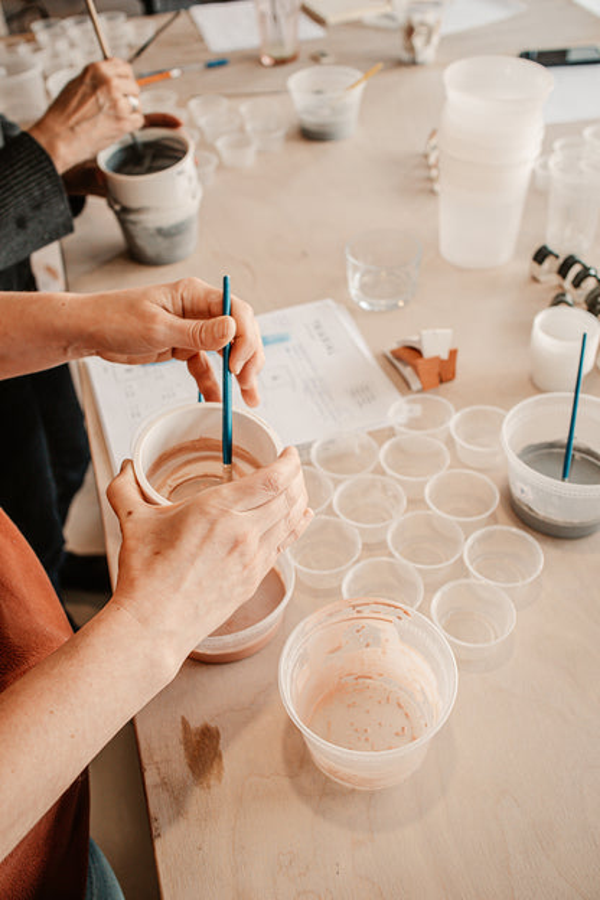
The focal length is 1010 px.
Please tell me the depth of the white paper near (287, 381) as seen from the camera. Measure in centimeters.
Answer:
about 87.0cm
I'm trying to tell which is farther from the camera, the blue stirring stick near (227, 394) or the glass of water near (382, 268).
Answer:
the glass of water
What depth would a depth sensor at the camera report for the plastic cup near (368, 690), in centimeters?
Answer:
about 65.4cm
